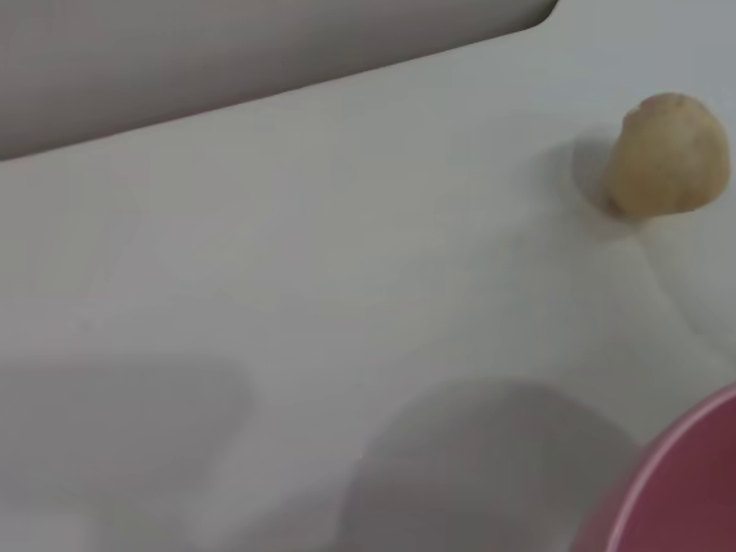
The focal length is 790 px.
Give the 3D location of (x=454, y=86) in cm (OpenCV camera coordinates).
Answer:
(4.7, -10.4, 43.5)

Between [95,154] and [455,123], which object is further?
[455,123]

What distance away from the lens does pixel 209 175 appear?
36.5cm

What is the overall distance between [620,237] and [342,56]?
179 mm

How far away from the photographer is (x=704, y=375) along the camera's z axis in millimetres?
372

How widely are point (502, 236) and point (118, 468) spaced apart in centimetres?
20.6

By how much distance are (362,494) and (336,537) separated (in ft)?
0.063

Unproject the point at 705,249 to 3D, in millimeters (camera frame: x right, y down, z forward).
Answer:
(174, -14, 414)

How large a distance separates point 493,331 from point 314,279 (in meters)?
0.084

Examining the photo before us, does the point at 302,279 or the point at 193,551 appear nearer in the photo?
the point at 193,551

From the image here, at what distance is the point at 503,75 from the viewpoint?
44.9 centimetres

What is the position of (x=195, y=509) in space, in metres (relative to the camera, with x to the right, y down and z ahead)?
(-0.062, 0.085, 0.286)

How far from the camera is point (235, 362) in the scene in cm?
31.9

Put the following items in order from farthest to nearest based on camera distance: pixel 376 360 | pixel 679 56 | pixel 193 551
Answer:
pixel 679 56 > pixel 376 360 > pixel 193 551

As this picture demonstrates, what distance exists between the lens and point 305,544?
0.948 ft

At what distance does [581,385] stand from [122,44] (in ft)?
0.835

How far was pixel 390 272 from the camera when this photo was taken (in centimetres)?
36.0

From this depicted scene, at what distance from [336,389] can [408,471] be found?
44 millimetres

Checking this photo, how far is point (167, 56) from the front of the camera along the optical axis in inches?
14.70

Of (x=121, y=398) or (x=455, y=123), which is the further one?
(x=455, y=123)

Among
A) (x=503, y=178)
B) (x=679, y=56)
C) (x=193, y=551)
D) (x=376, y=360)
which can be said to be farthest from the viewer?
(x=679, y=56)

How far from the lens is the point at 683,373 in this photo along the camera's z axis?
1.212ft

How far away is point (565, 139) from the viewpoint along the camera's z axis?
0.433 meters
